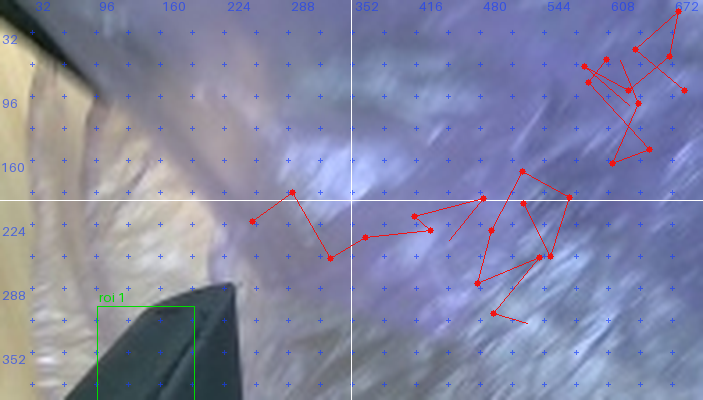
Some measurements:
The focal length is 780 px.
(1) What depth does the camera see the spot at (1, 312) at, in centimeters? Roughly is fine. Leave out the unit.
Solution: 33
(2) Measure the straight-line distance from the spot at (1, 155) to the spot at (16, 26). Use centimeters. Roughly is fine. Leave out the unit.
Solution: 20
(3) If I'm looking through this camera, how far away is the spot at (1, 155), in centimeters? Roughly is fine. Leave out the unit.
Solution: 38
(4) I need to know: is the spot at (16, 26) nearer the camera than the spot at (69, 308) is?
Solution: Yes
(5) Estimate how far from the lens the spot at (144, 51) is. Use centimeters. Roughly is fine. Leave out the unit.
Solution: 21
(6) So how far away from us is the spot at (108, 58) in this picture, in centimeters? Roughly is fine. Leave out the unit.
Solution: 21
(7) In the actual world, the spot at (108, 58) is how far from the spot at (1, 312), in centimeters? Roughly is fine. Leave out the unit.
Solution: 17
